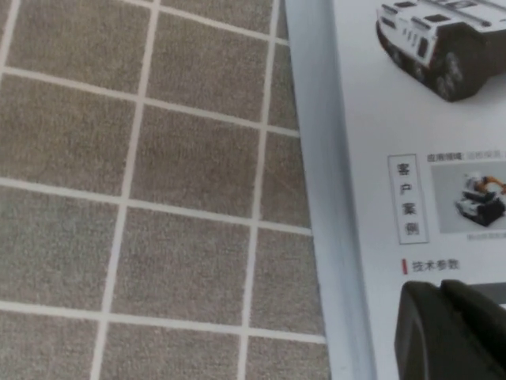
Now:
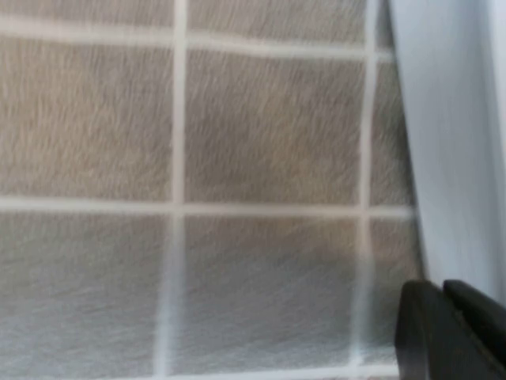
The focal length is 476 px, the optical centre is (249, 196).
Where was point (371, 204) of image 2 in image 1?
[269, 124]
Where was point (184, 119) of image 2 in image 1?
[156, 49]
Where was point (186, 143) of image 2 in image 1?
[155, 63]
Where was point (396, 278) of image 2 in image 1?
[281, 172]
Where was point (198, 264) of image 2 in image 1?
[151, 137]
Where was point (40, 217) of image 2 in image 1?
[53, 86]
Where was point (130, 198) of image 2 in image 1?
[113, 87]
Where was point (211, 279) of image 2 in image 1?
[159, 148]
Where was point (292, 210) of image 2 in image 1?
[218, 117]
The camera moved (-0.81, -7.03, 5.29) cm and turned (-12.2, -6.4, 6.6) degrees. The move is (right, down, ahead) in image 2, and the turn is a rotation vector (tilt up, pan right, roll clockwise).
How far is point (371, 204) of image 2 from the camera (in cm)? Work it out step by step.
Match in image 1: (269, 124)
Lens distortion: small
With the camera's turn undone = (269, 124) rotated by (12.2, 6.4, -6.6) degrees = (310, 9)
Parallax in y = 9 - 204 = -195 px
Pixels from centre = 9 - 196 = -187 px
Depth = (focal length * move down - pixels from centre * move ahead) / parallax = (476 * (-7.03) - (-187) * 5.29) / (-195) = (-3346.28 - (-989.23)) / (-195) = -2357.05 / (-195) = 12.1 cm
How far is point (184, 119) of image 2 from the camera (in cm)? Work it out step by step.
Match in image 1: (156, 49)
Lens distortion: small
With the camera's turn undone = (156, 49) rotated by (12.2, 6.4, -6.6) degrees = (181, -58)
Parallax in y = -58 - 119 = -177 px
Pixels from centre = -58 - 196 = -254 px
Depth = (focal length * move down - pixels from centre * move ahead) / parallax = (476 * (-7.03) - (-254) * 5.29) / (-177) = (-3346.28 - (-1343.66)) / (-177) = -2002.62 / (-177) = 11.3 cm
